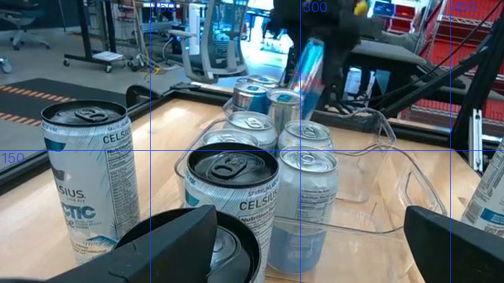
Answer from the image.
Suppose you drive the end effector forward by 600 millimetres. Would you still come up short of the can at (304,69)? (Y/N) N
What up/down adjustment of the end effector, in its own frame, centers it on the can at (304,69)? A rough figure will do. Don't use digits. up by forty-four millimetres
